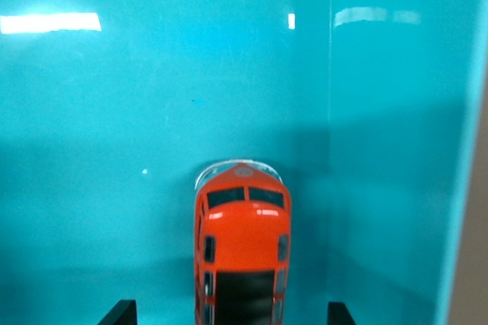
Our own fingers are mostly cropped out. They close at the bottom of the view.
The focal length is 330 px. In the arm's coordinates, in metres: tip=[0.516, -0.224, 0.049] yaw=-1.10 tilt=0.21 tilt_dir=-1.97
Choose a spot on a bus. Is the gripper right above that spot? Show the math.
Bus: at (241, 281)
Going straight down, the gripper lands at: (234, 309)
Error right in the image: about 0.004 m
Error up in the image: about 0.018 m
Image right, in the arm's axes = (cos(yaw), sin(yaw)) = (cos(-1.10), sin(-1.10)) = (0.454, -0.891)
Image up, in the arm's axes = (-sin(yaw), cos(yaw)) = (0.891, 0.454)
Move = error right * image right + error up * image up = 0.004 * (0.454, -0.891) + 0.018 * (0.891, 0.454) = (0.018, 0.005) m
Goal = tip + move = (0.516, -0.224) + (0.018, 0.005) = (0.534, -0.219) m
Distance to move = sqrt(0.018^2 + 0.005^2) = 0.019 m
Lined up (within 0.02 m)? 0.019 < 0.02, so yes
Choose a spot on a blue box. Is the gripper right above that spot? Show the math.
Blue box: at (86, 157)
Going straight down, the gripper lands at: (234, 309)
Error right in the image: about -0.076 m
Error up in the image: about 0.073 m
Image right, in the arm's axes = (cos(yaw), sin(yaw)) = (cos(-1.10), sin(-1.10)) = (0.454, -0.891)
Image up, in the arm's axes = (-sin(yaw), cos(yaw)) = (0.891, 0.454)
Move = error right * image right + error up * image up = -0.076 * (0.454, -0.891) + 0.073 * (0.891, 0.454) = (0.031, 0.101) m
Goal = tip + move = (0.516, -0.224) + (0.031, 0.101) = (0.547, -0.123) m
Distance to move = sqrt(0.031^2 + 0.101^2) = 0.106 m
Lined up (within 0.02 m)? 0.106 >= 0.02, so no
